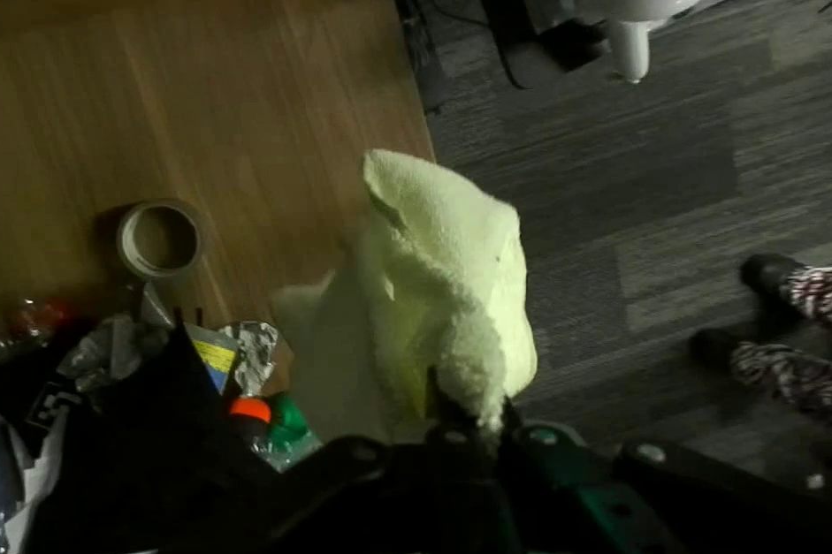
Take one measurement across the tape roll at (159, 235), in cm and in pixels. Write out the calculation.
Real span ≈ 8.8 cm
Edges: (117, 246), (199, 232)
Span in the image = √((199 − 117)² + (246 − 232)²) = 83 px
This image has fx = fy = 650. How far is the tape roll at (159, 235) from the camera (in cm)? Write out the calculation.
Depth = focal length × real span / span in the image = 650 × 8.8 / 83 = 68.9 cm
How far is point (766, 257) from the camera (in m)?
1.609
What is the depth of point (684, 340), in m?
1.662
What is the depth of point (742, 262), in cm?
162.2
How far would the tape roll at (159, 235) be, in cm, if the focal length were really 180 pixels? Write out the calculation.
Depth = focal length × real span / span in the image = 180 × 8.8 / 83 = 19.1 cm
